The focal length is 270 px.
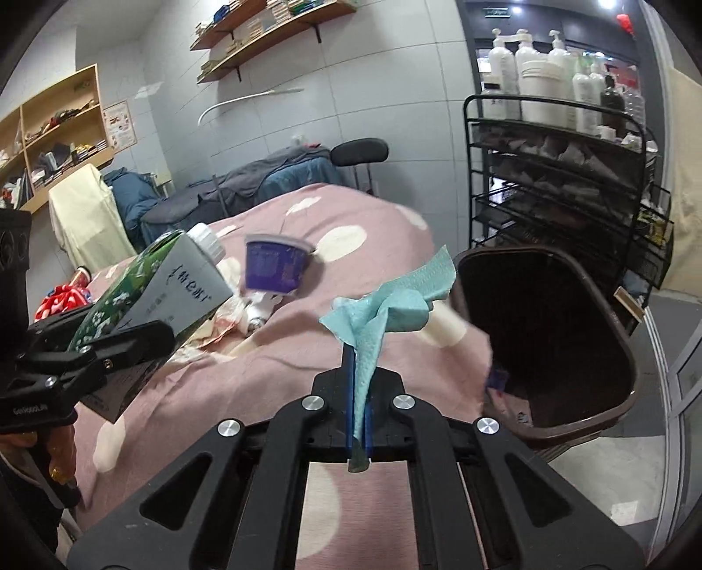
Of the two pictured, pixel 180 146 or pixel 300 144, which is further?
pixel 180 146

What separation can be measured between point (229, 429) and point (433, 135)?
4.379ft

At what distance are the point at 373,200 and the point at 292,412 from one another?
411 millimetres

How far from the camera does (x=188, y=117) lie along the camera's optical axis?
1724 mm

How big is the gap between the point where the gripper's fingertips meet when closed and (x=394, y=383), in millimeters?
39

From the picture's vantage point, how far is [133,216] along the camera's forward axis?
1634mm

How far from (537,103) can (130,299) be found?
70.5 cm

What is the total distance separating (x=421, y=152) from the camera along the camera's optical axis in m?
1.180

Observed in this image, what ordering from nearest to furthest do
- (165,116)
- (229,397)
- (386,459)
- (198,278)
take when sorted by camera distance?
(386,459) → (198,278) → (229,397) → (165,116)

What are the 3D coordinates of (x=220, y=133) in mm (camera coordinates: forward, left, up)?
(1682, 1057, 1176)

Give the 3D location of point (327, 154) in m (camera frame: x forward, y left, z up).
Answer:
(1.268, 0.143, 0.662)

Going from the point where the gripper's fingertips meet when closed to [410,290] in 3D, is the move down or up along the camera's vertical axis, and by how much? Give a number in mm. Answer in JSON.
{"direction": "up", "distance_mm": 33}

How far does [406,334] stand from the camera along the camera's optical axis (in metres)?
0.192

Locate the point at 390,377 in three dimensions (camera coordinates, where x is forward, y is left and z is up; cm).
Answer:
(9.6, -1.3, -3.5)

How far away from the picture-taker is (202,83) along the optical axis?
144.1 centimetres

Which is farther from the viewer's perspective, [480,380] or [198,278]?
[480,380]

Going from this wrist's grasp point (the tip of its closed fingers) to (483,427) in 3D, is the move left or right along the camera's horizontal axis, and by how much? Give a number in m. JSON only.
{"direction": "right", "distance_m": 0.036}

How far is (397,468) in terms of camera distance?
117 mm

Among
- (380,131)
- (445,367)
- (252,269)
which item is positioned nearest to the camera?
(445,367)

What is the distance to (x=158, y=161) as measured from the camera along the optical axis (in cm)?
220.7

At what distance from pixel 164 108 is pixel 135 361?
3.101 metres

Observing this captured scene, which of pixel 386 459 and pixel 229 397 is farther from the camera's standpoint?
pixel 229 397

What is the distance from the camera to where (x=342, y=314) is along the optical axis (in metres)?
0.117

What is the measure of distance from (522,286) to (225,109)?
2.126 m

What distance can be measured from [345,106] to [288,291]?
4.284 ft

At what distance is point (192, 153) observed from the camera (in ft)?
6.504

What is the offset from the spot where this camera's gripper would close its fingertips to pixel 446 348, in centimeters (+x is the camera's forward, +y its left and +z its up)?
(6.4, -6.8, -1.3)
